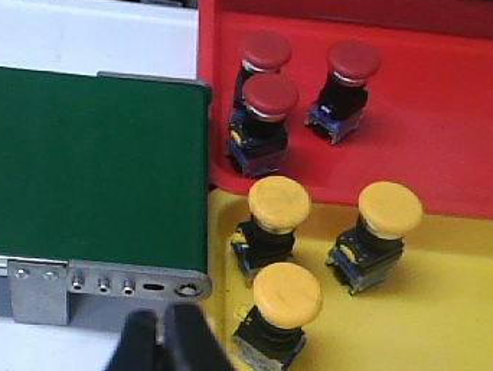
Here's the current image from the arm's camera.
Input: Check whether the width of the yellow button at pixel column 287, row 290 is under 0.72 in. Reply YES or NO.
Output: NO
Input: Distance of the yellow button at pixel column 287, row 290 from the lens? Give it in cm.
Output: about 38.3 cm
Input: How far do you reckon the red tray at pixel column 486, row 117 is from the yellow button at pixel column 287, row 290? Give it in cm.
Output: about 30.9 cm
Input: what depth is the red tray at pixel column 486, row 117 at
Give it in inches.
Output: about 23.3 in
